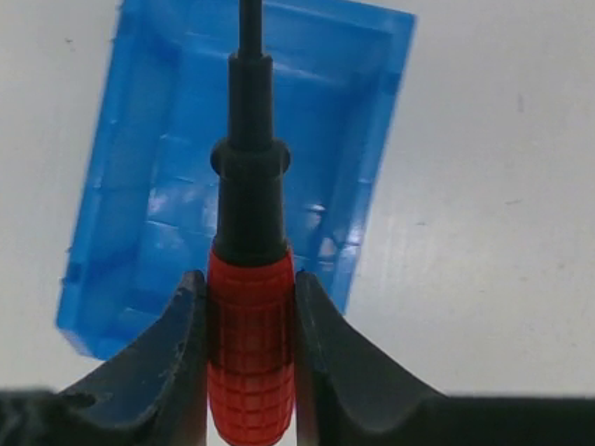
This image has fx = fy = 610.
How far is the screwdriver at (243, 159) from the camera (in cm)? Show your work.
Real span ≈ 1.5 cm
Edges: (212, 159), (289, 159)
Span in the image = 289 − 212 = 77 px
Depth = focal length × real span / span in the image = 610 × 1.5 / 77 = 11.9 cm
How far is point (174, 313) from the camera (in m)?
0.11
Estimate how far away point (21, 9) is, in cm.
43.3
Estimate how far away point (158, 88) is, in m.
0.39
